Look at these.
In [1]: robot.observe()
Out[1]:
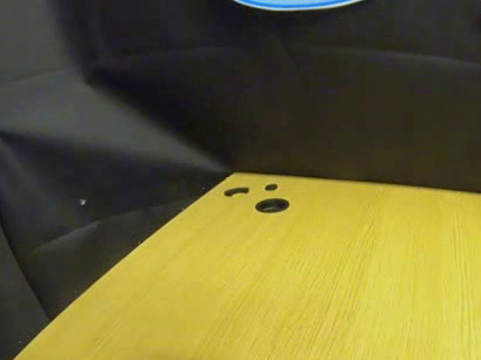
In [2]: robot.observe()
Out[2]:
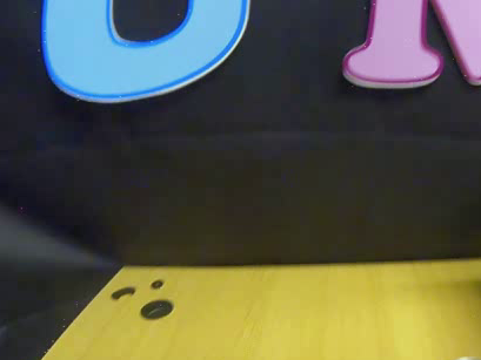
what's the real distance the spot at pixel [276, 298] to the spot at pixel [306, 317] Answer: They're about 6.8 cm apart.
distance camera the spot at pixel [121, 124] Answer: Around 50.6 cm.
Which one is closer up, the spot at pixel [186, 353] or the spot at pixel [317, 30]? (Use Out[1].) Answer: Looks like the spot at pixel [186, 353].
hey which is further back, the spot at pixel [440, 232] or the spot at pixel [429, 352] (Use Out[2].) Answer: The spot at pixel [440, 232] is further away.
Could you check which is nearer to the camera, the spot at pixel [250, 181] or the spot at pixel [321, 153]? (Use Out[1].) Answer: Should be the spot at pixel [321, 153].
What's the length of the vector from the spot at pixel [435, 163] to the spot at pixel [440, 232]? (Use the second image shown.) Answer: That's roughly 13.2 cm.
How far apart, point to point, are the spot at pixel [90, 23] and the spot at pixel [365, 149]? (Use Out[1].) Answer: Estimated: 58.2 cm.
